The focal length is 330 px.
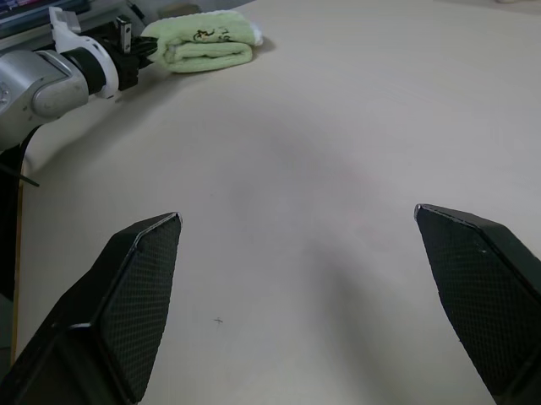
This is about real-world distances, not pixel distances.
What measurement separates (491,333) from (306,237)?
0.151 meters

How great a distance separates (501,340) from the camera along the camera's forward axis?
2.55 inches

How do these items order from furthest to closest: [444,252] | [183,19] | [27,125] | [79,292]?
1. [183,19]
2. [27,125]
3. [444,252]
4. [79,292]

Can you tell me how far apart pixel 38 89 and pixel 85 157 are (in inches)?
3.15

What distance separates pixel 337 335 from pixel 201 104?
0.304 metres

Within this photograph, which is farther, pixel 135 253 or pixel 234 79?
pixel 234 79

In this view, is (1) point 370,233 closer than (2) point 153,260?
No

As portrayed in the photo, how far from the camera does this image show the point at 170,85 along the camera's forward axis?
44.5 cm

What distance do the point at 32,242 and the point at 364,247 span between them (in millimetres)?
273

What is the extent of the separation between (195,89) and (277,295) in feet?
1.033

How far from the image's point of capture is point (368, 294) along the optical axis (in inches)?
7.05

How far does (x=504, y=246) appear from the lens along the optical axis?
6.8 centimetres

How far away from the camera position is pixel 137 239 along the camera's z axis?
0.072 metres

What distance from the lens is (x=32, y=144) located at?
411 mm

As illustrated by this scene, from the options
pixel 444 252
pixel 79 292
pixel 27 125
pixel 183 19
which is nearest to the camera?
pixel 79 292

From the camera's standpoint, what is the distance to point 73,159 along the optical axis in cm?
36.5

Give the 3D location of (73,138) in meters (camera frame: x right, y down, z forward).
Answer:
(-0.234, -0.077, 0.398)

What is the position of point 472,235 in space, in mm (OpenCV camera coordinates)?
(46, 8, 74)

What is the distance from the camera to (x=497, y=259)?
66mm

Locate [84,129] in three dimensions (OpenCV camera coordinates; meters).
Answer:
(-0.228, -0.090, 0.410)

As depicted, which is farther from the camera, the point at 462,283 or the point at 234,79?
the point at 234,79

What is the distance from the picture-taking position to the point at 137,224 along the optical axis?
8.2 centimetres

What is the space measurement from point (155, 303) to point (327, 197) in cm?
17.3
